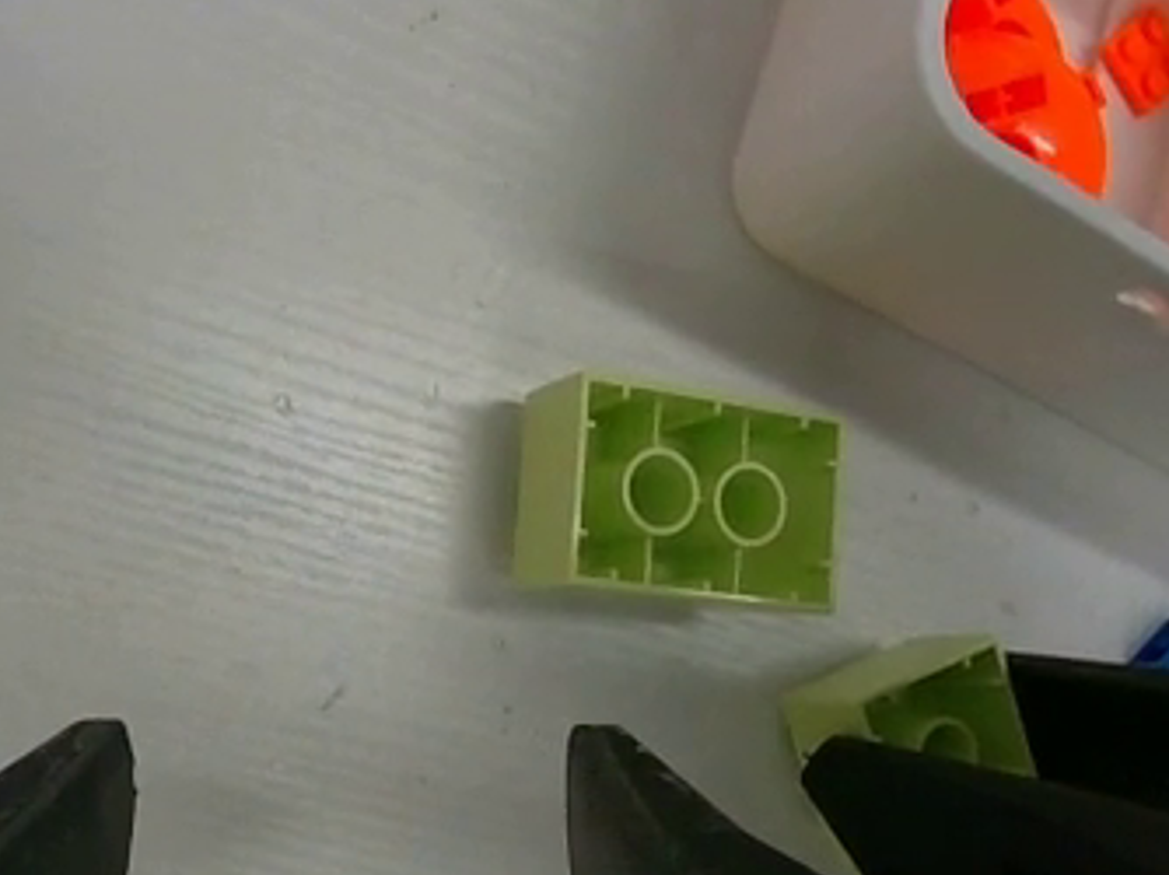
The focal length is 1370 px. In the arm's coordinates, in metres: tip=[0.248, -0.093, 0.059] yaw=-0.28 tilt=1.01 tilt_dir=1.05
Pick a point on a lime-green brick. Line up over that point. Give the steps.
Lime-green brick: pixel (659, 495)
Spot straight below the gripper: (246, 744)
Gap right in the picture ≈ 0.061 m
Gap up in the picture ≈ 0.037 m
Picture right, in the arm's axes = (cos(yaw), sin(yaw)) = (cos(-0.28), sin(-0.28)) = (0.961, -0.276)
Picture up, in the arm's axes = (-sin(yaw), cos(yaw)) = (0.276, 0.961)
Move = gap right * picture right + gap up * picture up = 0.061 * (0.961, -0.276) + 0.037 * (0.276, 0.961) = (0.069, 0.019) m
Target = tip + move = (0.248, -0.093) + (0.069, 0.019) = (0.317, -0.074) m
Length of the move = sqrt(0.069^2 + 0.019^2) = 0.072 m
Lined up to begin with (within 0.02 m)? 0.072 >= 0.02, so no
